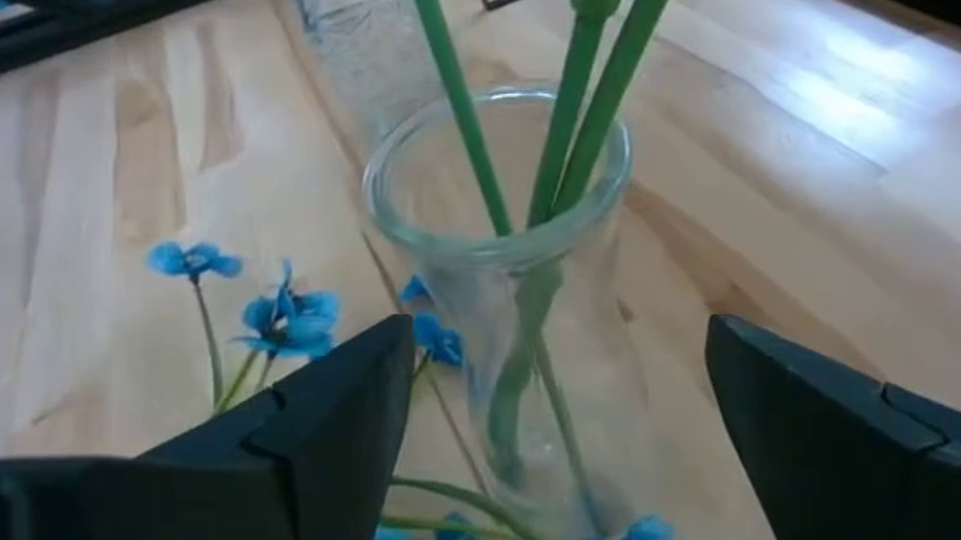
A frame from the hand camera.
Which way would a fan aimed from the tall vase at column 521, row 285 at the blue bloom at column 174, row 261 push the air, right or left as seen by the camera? Left.
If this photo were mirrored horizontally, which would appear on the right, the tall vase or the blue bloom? The blue bloom.
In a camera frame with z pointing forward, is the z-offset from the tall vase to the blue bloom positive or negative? Positive.
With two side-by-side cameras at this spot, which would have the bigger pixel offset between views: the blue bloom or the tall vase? The tall vase.
